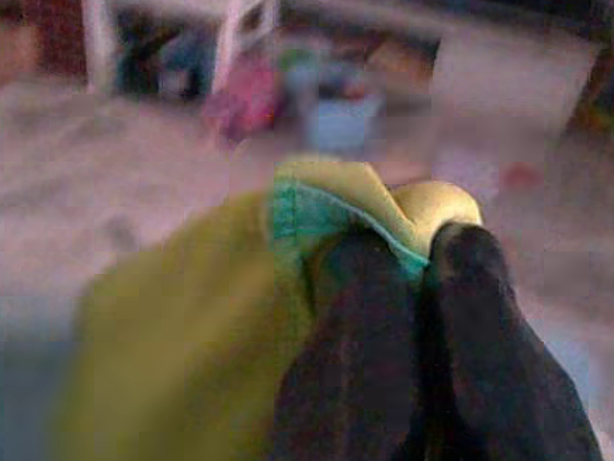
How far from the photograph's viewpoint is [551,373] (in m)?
0.06

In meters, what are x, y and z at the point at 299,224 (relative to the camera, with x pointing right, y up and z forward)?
(-0.001, 0.001, 0.088)

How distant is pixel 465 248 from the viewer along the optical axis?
0.08 meters

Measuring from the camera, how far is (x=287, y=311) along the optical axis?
0.09 meters

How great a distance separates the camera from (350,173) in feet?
0.28

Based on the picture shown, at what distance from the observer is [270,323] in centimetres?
9.5

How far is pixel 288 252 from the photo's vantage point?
90 millimetres

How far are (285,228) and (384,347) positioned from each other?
0.106 ft

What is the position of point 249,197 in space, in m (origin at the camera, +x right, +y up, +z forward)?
(-0.010, 0.006, 0.103)

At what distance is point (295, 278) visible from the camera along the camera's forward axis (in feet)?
0.30

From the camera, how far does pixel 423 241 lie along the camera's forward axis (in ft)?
0.27

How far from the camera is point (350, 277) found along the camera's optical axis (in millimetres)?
74

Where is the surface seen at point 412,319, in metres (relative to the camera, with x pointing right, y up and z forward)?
(0.013, -0.011, 0.068)
